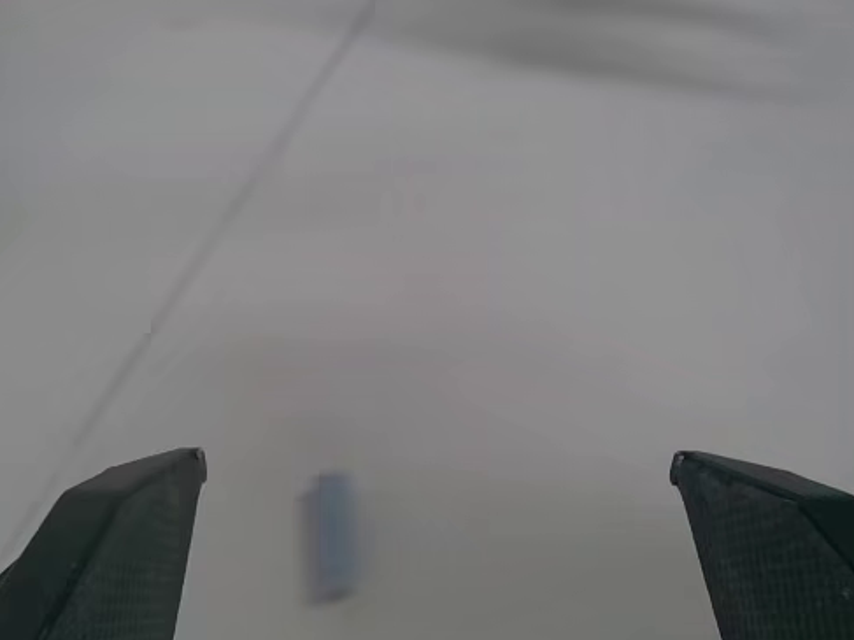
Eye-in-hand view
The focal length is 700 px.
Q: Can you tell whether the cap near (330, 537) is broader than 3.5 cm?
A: no
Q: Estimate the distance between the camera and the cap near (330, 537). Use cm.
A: roughly 18.1 cm
